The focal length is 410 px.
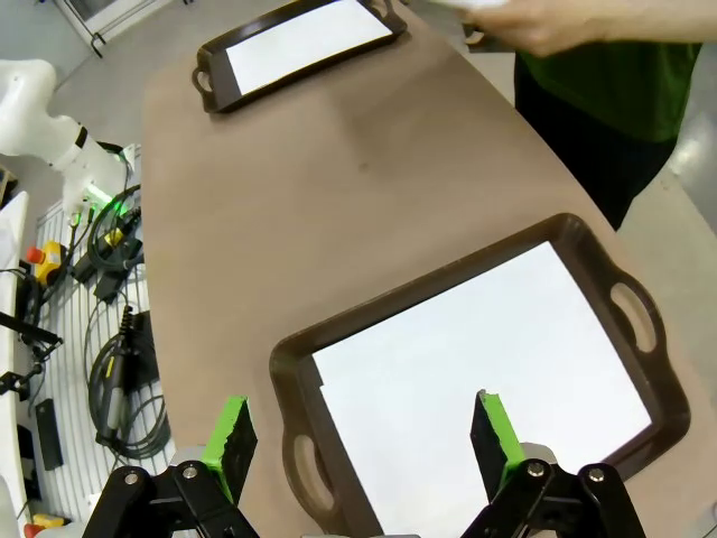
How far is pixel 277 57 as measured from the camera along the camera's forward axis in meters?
0.685

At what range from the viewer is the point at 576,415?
35.5 centimetres

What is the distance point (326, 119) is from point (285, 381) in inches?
15.62

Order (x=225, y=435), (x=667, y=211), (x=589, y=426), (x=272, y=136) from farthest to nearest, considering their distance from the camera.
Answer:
(x=667, y=211), (x=272, y=136), (x=589, y=426), (x=225, y=435)

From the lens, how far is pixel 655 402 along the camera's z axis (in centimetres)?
33.5

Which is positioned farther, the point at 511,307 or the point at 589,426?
the point at 511,307

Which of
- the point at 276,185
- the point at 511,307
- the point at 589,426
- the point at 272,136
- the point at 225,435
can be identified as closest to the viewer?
the point at 225,435

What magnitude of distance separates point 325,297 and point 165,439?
1.287ft

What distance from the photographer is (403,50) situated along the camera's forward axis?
2.056 feet

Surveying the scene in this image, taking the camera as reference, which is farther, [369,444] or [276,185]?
[276,185]

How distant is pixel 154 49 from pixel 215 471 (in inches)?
152.76

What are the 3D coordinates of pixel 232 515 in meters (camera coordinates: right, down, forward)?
(-0.031, 0.055, 0.082)

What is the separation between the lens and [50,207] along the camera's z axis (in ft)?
3.048

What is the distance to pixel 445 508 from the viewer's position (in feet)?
1.140

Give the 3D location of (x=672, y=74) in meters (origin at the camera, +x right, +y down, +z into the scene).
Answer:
(0.427, -0.286, 0.379)

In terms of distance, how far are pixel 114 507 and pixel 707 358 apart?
1.640m

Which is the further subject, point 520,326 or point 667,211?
point 667,211

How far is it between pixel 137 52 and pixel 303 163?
366.6 cm

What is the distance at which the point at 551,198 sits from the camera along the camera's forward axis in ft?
1.508

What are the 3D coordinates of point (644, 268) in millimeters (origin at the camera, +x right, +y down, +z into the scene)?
(1043, -52, 1234)

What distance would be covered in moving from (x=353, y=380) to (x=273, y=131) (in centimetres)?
41.1

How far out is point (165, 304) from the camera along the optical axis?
518mm

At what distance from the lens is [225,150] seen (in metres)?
0.612
